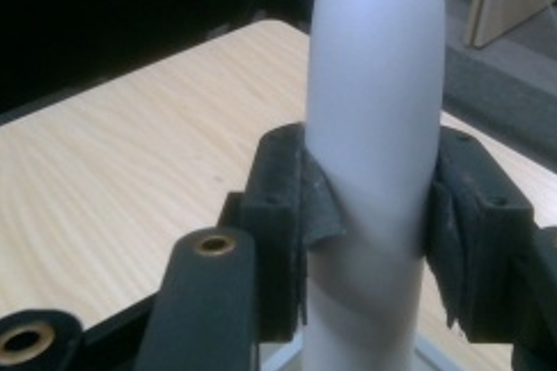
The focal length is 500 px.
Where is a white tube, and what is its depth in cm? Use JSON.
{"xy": [377, 21], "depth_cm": 8.1}
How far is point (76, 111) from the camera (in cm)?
45.7
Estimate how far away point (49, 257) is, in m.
0.338
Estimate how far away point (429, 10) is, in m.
0.084
